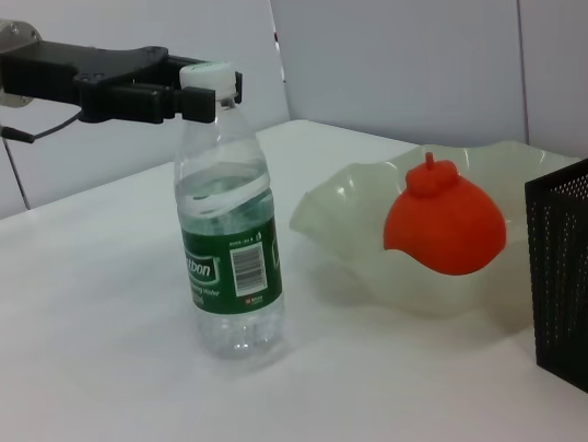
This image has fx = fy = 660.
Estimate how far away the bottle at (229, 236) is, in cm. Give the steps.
Physical size ≈ 18.3 cm
Edges: (205, 64), (247, 355)
Apparent size = √((247 - 205)² + (355 - 64)²) = 294 px
Distance from the camera = focal length · physical size / apparent size = 660 · 18.3 / 294 = 41.1 cm
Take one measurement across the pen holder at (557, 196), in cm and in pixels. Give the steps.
Physical size ≈ 11.1 cm
Edges: (556, 172), (556, 375)
Apparent size = 375 - 172 = 203 px
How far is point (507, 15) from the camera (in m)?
0.644
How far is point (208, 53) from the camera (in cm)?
94.3
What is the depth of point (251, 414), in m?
0.385
